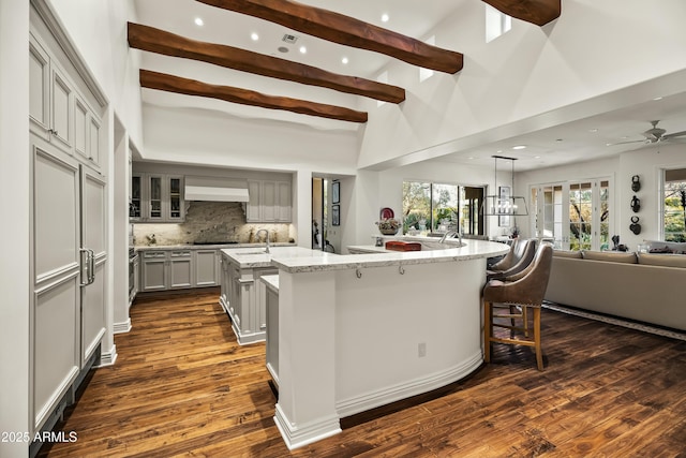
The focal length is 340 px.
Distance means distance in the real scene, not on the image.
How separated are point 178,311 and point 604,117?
271 inches

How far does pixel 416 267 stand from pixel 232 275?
2.66 meters

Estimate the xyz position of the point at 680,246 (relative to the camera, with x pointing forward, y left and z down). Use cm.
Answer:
(598, -593, 30)

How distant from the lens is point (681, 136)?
195 inches

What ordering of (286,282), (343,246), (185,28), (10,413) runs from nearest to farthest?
(10,413), (286,282), (185,28), (343,246)

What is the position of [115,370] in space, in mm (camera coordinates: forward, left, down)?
(2971, 1990, 1236)

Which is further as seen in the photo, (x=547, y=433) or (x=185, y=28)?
(x=185, y=28)

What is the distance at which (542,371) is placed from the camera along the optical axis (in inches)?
115

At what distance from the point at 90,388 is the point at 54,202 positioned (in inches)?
62.8

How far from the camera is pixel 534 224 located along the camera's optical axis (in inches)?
386

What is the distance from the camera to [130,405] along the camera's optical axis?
7.83ft

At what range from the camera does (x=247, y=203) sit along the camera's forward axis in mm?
7012

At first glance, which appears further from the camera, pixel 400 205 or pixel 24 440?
pixel 400 205

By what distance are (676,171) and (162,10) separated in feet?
31.7

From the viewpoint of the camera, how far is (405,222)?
968 cm

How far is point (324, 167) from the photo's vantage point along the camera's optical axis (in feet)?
23.0

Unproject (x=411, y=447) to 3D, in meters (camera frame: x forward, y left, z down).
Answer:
(1.92, -0.38, 1.24)

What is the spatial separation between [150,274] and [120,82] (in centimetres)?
355

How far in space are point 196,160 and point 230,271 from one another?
267cm

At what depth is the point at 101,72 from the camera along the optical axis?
2.72m

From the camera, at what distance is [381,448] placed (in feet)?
6.29

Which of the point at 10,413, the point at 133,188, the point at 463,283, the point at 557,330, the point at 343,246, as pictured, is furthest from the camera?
the point at 343,246

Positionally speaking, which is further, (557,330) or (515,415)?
(557,330)
